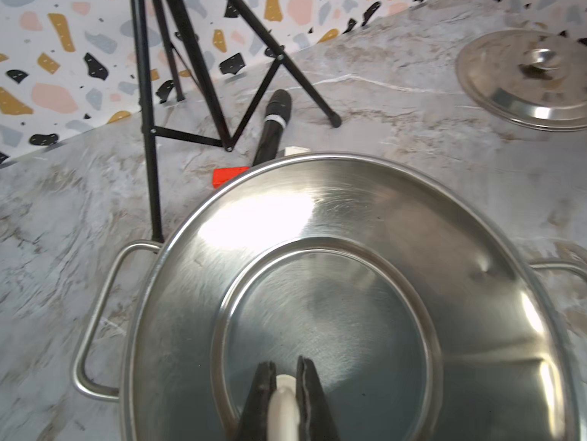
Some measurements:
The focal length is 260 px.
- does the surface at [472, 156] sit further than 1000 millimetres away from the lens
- no
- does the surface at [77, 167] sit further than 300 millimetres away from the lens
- yes
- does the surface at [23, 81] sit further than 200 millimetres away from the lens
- yes
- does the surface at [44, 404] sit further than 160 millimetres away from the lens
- yes
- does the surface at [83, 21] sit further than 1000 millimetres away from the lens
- no
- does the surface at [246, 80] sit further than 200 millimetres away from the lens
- yes
